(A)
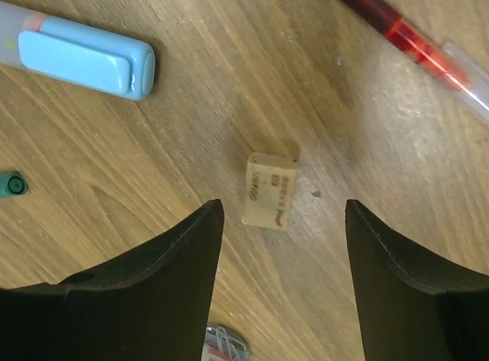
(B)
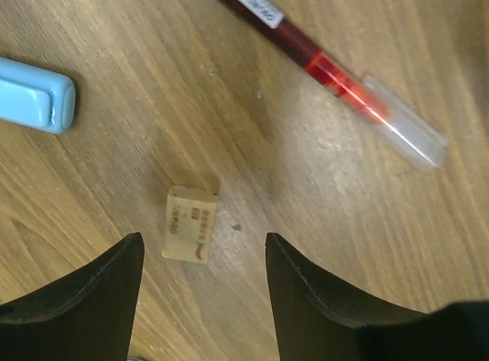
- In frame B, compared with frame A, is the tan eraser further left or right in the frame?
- Left
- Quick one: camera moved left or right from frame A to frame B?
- Right
